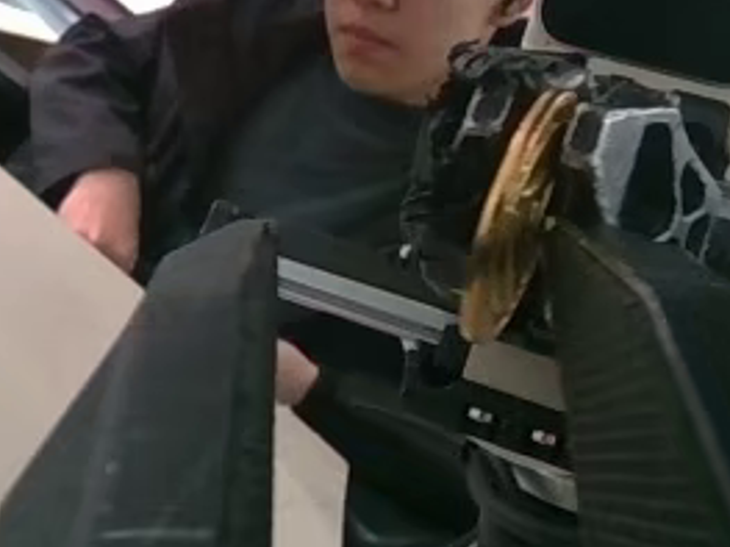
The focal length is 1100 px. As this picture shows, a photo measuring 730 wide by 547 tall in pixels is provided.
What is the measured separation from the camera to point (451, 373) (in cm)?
18.8

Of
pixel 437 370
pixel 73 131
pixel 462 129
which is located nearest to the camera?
pixel 462 129

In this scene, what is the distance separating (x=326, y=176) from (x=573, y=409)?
0.841 m

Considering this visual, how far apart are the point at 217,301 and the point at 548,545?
7.64 inches

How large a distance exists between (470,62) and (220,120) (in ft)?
2.762

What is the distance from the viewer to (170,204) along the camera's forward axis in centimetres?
96.2

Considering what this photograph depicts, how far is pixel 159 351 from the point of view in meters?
0.074

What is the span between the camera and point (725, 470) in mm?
65

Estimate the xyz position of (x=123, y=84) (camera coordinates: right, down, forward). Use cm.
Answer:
(-21.9, -17.2, 98.8)

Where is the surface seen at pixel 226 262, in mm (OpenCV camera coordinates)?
(-11, -1, 84)

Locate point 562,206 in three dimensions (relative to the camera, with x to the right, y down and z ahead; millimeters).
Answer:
(18, -6, 103)

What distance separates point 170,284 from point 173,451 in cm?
2.0

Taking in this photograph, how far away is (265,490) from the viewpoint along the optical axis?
0.071 m

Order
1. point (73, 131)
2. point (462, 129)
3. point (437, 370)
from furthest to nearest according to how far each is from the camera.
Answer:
point (73, 131) > point (437, 370) > point (462, 129)

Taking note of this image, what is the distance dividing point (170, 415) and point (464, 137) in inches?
2.50

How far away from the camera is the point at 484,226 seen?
0.103m

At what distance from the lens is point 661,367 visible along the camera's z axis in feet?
0.242

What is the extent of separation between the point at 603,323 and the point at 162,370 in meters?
0.035

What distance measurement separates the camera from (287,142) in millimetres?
941

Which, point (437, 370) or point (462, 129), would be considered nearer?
point (462, 129)

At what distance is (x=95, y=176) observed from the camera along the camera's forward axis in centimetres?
91.9

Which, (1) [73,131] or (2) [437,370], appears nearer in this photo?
(2) [437,370]

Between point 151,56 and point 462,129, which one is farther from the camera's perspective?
point 151,56
